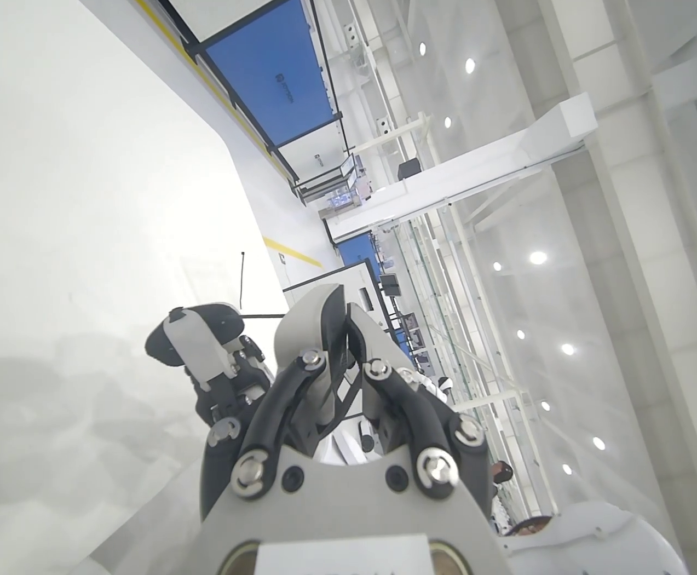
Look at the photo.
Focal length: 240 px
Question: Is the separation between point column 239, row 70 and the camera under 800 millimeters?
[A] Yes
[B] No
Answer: B

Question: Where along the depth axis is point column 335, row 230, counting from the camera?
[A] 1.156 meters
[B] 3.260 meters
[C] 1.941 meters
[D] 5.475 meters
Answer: B

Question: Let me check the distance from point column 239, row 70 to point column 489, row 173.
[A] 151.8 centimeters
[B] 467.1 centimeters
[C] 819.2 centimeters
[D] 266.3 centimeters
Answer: D

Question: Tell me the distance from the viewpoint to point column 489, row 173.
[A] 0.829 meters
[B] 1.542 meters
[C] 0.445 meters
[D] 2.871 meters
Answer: D

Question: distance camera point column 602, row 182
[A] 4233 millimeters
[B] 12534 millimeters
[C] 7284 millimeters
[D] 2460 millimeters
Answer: D

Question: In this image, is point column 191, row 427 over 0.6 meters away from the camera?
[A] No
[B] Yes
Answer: A

